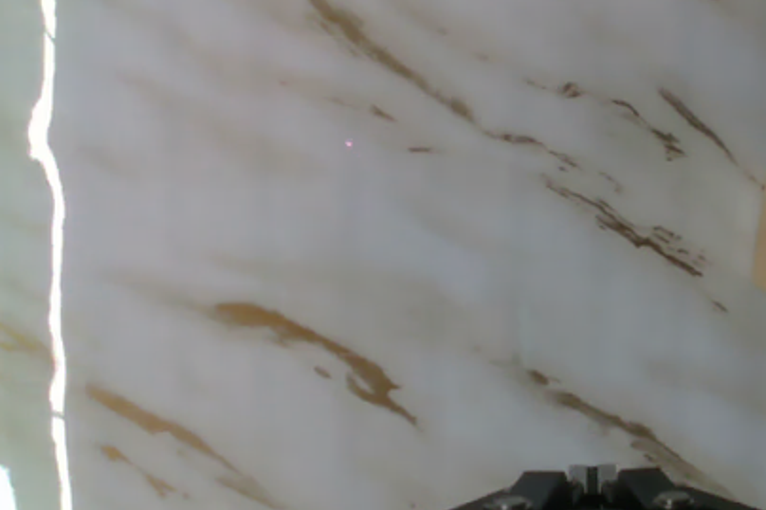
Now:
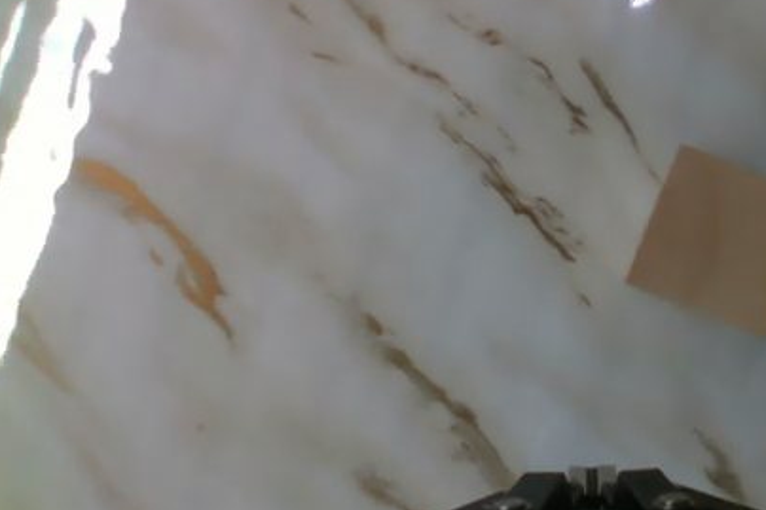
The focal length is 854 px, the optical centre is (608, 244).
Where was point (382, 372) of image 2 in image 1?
[556, 417]
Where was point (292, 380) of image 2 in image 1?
[479, 445]
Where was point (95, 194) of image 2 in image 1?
[244, 331]
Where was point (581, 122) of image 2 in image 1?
[674, 148]
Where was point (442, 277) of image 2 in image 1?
[586, 321]
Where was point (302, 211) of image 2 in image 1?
[442, 296]
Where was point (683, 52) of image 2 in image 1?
[753, 57]
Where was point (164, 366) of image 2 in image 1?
[360, 465]
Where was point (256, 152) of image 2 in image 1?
[384, 254]
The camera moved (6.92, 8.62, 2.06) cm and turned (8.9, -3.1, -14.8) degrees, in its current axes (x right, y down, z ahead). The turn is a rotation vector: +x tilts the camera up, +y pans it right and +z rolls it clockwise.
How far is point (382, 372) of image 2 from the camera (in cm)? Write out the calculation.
In image 1: (556, 417)
Lens distortion: small
With the camera's turn undone = (556, 417) rotated by (-8.9, 3.1, 14.8) degrees = (539, 544)
Parallax in y = 544 - 372 = 172 px
Pixels from centre = 544 - 244 = 300 px
Depth = (focal length * move down - pixels from centre * move ahead) / parallax = (854 * 8.62 - 300 * 2.06) / 172 = (7361.48 - 618) / 172 = 6743.48 / 172 = 39.2 cm
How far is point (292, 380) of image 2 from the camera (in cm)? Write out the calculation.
In image 1: (479, 445)
Lens distortion: small
With the camera's turn undone = (479, 445) rotated by (-8.9, 3.1, 14.8) degrees = (454, 551)
Parallax in y = 551 - 380 = 171 px
Pixels from centre = 551 - 244 = 307 px
Depth = (focal length * move down - pixels from centre * move ahead) / parallax = (854 * 8.62 - 307 * 2.06) / 171 = (7361.48 - 632.42) / 171 = 6729.06 / 171 = 39.4 cm
